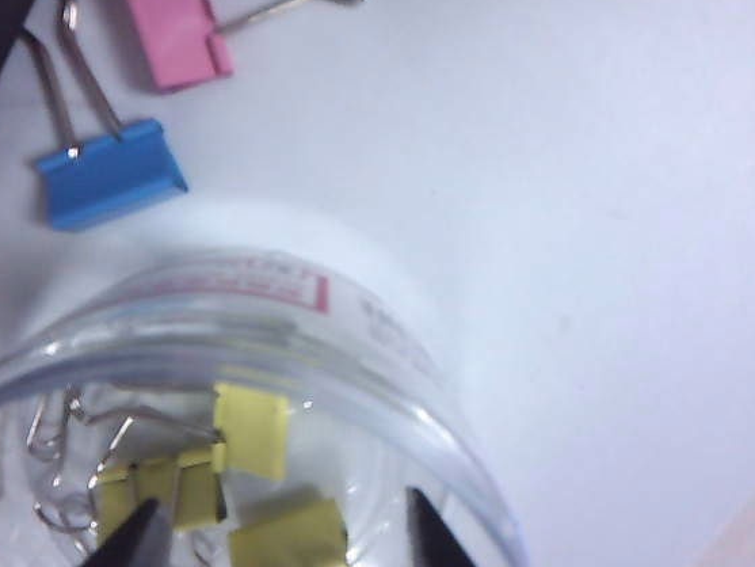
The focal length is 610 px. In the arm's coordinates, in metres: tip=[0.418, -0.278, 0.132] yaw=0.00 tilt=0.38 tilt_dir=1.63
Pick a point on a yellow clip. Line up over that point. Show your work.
Yellow clip: pixel (290, 544)
Spot straight below the gripper: (308, 413)
Offset right in the picture ≈ -0.003 m
Offset up in the picture ≈ -0.028 m
Picture right, in the arm's axes = (cos(yaw), sin(yaw)) = (cos(0.00), sin(0.00)) = (1.000, 0.000)
Picture up, in the arm's axes = (-sin(yaw), cos(yaw)) = (0.000, 1.000)
Move = offset right × picture right + offset up × picture up = -0.003 × (1.000, 0.000) + (-0.028) × (0.000, 1.000) = (-0.003, -0.028) m
Target = tip + move = (0.418, -0.278) + (-0.003, -0.028) = (0.415, -0.306) m
Distance to move = √((-0.003)² + (-0.028)²) = 0.028 m
Lined up before the move (within 0.02 m)? 0.028 ≥ 0.02, so no
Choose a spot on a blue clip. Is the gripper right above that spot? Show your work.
Blue clip: pixel (113, 175)
Spot straight below the gripper: (308, 413)
Offset right in the picture ≈ -0.037 m
Offset up in the picture ≈ 0.051 m
Picture right, in the arm's axes = (cos(yaw), sin(yaw)) = (cos(0.00), sin(0.00)) = (1.000, 0.000)
Picture up, in the arm's axes = (-sin(yaw), cos(yaw)) = (0.000, 1.000)
Move = offset right × picture right + offset up × picture up = -0.037 × (1.000, 0.000) + 0.051 × (0.000, 1.000) = (-0.037, 0.051) m
Target = tip + move = (0.418, -0.278) + (-0.037, 0.051) = (0.381, -0.227) m
Distance to move = √((-0.037)² + 0.051²) = 0.063 m
Lined up (within 0.02 m)? 0.063 ≥ 0.02, so no
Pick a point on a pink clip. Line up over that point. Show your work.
Pink clip: pixel (179, 15)
Spot straight below the gripper: (308, 413)
Offset right in the picture ≈ -0.024 m
Offset up in the picture ≈ 0.080 m
Picture right, in the arm's axes = (cos(yaw), sin(yaw)) = (cos(0.00), sin(0.00)) = (1.000, 0.000)
Picture up, in the arm's axes = (-sin(yaw), cos(yaw)) = (0.000, 1.000)
Move = offset right × picture right + offset up × picture up = -0.024 × (1.000, 0.000) + 0.080 × (0.000, 1.000) = (-0.024, 0.080) m
Target = tip + move = (0.418, -0.278) + (-0.024, 0.080) = (0.394, -0.198) m
Distance to move = √((-0.024)² + 0.080²) = 0.084 m
Lined up before the move (within 0.02 m)? 0.084 ≥ 0.02, so no
